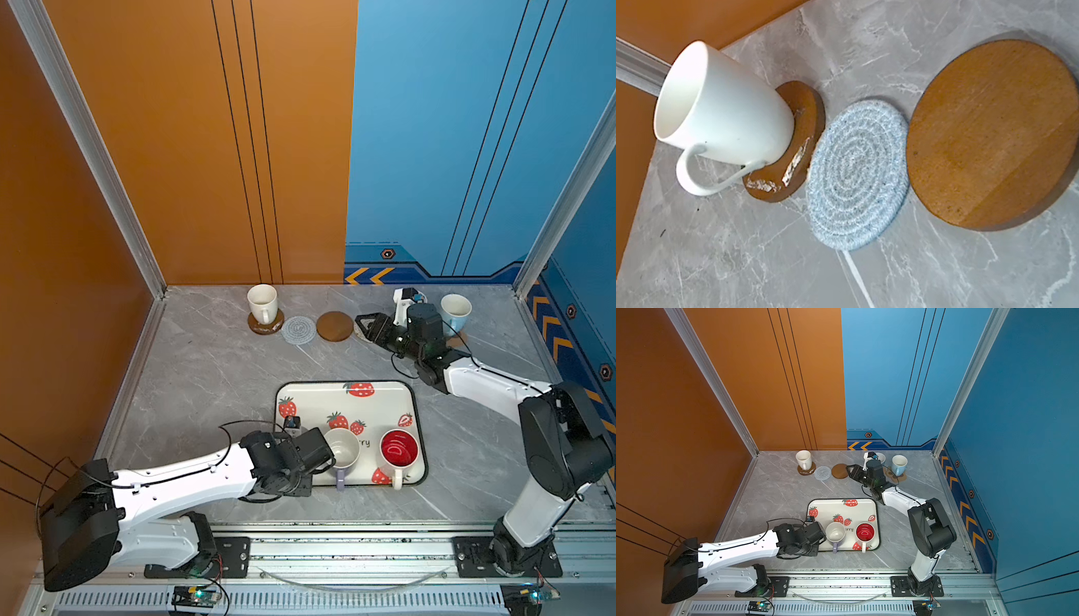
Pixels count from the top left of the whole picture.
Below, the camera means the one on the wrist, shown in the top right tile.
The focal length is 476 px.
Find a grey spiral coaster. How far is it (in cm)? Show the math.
Pixel: (856, 174)
Endpoints: (855, 102), (860, 248)
Span in the image = √((860 − 855)² + (248 − 102)²) = 146 px
Actual span ≈ 10.8 cm
Depth = focal length × actual span / span in the image = 476 × 10.8 / 146 = 35.2 cm
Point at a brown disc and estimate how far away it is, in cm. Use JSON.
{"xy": [995, 133], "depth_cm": 27.3}
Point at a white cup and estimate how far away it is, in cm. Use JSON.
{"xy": [720, 113], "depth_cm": 36.5}
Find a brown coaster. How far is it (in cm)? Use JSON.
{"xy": [798, 143], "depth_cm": 41.4}
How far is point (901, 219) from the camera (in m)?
0.316
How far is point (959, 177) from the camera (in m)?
0.281
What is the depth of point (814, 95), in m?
0.423
